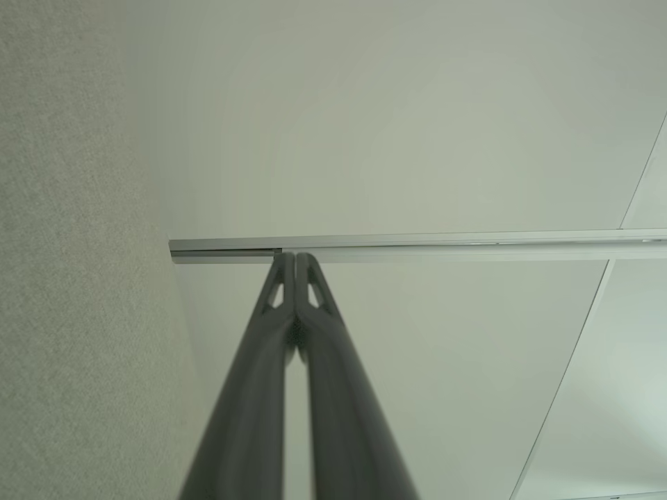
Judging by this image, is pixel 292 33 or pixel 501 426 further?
pixel 501 426

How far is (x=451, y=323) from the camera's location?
89.2 centimetres

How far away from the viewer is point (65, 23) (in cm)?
21.7

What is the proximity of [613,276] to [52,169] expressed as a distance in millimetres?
1036

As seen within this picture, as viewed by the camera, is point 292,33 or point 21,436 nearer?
point 21,436

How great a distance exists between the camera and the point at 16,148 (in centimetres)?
17.2

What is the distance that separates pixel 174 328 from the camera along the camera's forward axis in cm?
40.8

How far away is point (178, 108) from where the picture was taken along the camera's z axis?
0.598 meters

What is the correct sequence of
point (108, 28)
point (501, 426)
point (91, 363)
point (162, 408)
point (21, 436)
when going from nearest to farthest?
point (21, 436) → point (91, 363) → point (108, 28) → point (162, 408) → point (501, 426)

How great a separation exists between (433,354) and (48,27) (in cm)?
96.5

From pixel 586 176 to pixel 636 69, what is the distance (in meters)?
0.209

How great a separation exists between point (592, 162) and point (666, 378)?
25.94 inches

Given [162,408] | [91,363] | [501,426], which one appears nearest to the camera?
[91,363]

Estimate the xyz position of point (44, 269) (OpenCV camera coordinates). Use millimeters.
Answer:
(-178, 12, 192)

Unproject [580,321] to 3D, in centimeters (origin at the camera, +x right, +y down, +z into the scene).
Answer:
(63.1, 18.1, 91.3)

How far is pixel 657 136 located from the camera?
70.3 centimetres

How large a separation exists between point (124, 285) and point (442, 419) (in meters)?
1.039

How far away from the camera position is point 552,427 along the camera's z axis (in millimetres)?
1064

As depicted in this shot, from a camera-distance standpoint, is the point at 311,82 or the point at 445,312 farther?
the point at 445,312

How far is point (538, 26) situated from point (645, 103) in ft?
0.933

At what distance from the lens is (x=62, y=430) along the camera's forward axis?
0.665ft

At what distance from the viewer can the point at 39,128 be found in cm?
19.0

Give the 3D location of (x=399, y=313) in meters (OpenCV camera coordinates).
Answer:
(0.165, 0.157, 0.872)
